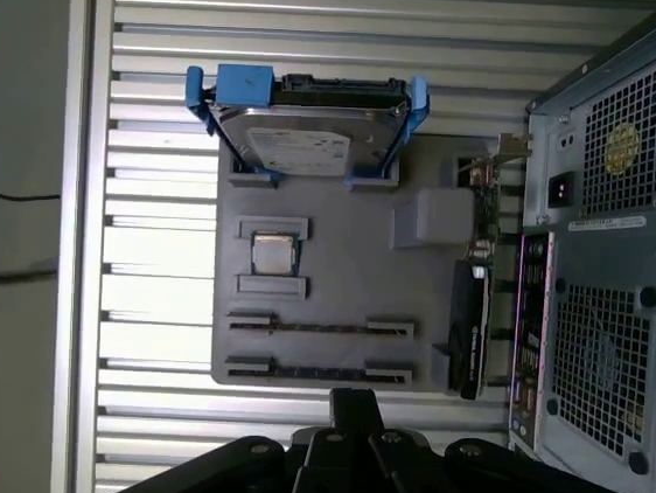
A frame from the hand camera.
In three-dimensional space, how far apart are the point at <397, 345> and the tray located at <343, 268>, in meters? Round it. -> About 0.08 m apart.
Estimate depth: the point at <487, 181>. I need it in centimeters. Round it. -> About 30 cm from the camera.
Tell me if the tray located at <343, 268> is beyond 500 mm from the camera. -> Nope.
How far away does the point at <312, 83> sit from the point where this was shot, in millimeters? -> It's roughly 225 mm from the lens.
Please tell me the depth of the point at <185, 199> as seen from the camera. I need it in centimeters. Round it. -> About 38 cm from the camera.
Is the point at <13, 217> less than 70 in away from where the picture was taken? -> Yep.
